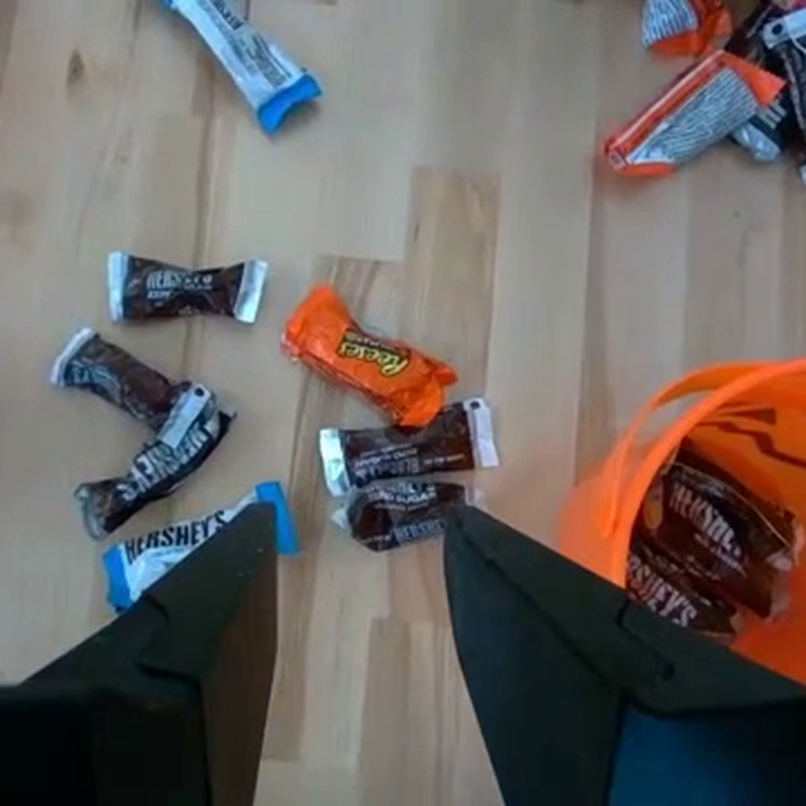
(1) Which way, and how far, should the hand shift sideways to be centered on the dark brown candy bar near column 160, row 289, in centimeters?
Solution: 7.4 to the left
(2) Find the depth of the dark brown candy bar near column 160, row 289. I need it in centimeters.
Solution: 33.3
